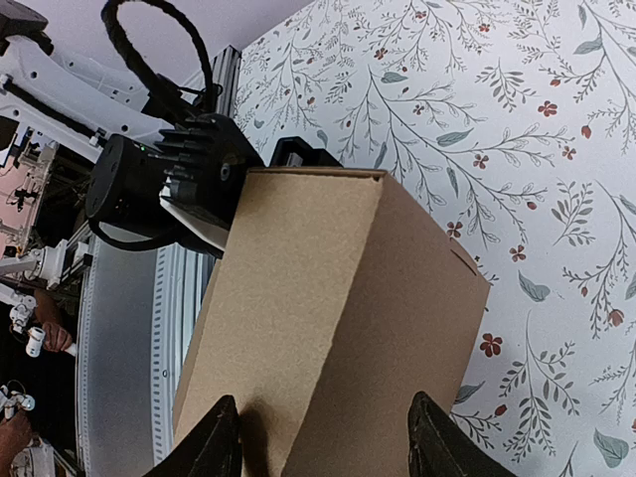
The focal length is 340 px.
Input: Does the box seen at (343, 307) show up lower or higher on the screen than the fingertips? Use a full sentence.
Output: The box seen at (343, 307) is higher in the 2D image.
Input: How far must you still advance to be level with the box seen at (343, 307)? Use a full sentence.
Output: Moving straight along its axis, the tool tip reaches the level of the box seen at (343, 307) after 2.3 centimetres.
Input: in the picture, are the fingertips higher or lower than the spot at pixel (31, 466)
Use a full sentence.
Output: In the picture, the fingertips appear higher than the spot at pixel (31, 466).
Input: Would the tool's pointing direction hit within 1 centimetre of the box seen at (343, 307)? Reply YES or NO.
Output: NO
